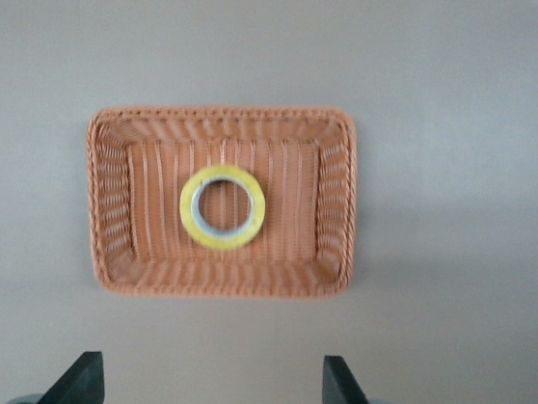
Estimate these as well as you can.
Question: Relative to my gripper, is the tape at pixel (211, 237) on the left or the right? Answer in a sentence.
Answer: With respect to the fingers, the tape at pixel (211, 237) is located on the left.

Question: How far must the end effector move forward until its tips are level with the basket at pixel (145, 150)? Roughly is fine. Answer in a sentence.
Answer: The fingertips would come level with the basket at pixel (145, 150) after a forward move of 38 centimetres.

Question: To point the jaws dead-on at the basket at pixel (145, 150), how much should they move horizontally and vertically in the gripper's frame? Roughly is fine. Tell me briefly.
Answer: Move 12 centimetres to the left and 15 centimetres up.

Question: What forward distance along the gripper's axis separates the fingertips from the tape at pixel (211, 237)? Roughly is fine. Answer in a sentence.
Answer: The forward distance from the fingertips along the gripper's pointing direction to the tape at pixel (211, 237) is 34 centimetres.

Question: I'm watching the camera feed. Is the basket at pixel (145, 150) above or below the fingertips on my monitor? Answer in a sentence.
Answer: The basket at pixel (145, 150) appears above the fingertips in the frame.

